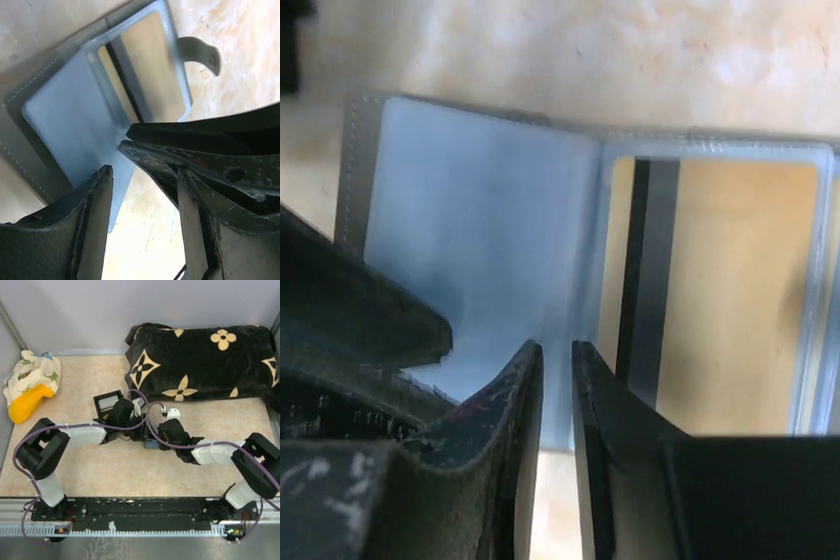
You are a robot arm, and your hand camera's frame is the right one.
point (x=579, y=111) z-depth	16 centimetres
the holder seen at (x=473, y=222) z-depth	15 centimetres
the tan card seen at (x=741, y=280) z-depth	14 centimetres
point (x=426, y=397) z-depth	10 centimetres
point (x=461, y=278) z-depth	15 centimetres
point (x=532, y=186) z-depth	15 centimetres
